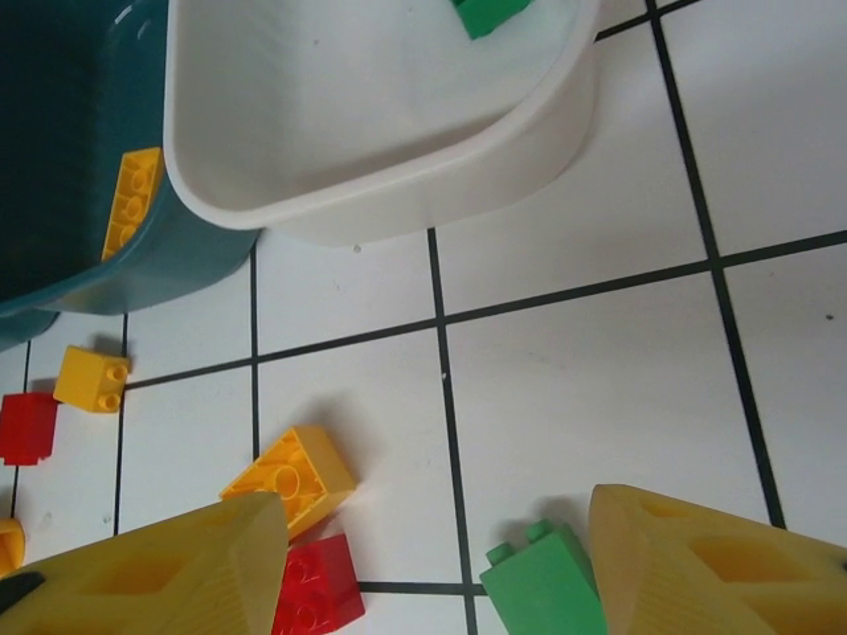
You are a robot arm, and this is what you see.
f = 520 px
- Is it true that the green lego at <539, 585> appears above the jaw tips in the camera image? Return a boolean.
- false
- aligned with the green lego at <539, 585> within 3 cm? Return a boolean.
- false
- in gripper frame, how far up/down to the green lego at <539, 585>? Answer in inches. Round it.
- down: 3 in
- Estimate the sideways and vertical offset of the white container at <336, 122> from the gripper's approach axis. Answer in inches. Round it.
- left: 2 in / up: 2 in
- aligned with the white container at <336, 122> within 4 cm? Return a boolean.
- false
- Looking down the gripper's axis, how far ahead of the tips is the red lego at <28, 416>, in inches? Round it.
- 7 in
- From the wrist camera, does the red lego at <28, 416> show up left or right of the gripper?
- left
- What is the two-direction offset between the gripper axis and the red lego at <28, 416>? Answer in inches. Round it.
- left: 9 in / down: 4 in
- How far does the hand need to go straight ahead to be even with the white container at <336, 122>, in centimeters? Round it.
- 20 cm
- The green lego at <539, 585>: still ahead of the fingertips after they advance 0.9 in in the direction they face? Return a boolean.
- true
